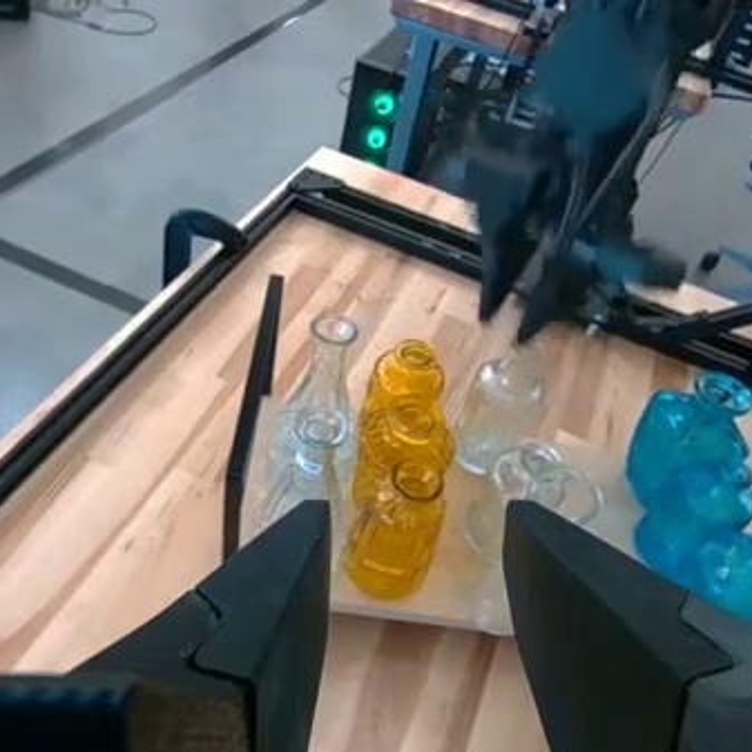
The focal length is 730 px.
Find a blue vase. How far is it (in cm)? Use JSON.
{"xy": [686, 431], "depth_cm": 59.2}
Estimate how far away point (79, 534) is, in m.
0.58
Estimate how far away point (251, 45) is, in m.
3.50
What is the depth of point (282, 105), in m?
3.11
